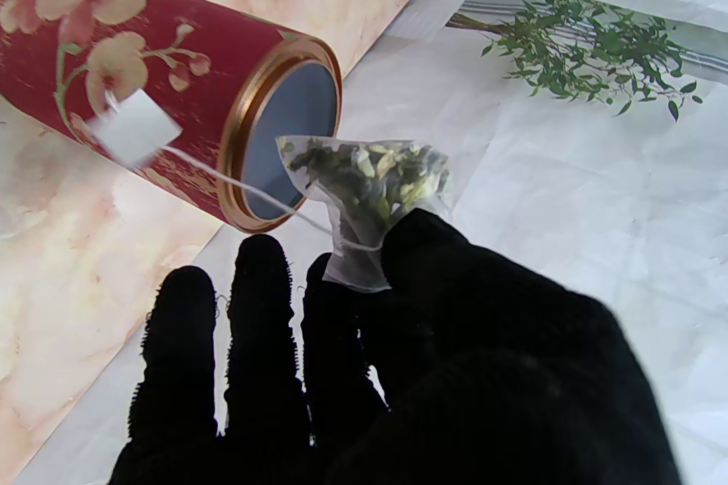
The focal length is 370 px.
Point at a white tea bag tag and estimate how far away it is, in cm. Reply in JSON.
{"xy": [134, 130], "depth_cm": 15.6}
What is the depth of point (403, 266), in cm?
8.0
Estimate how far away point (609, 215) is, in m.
0.434
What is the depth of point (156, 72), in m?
0.149
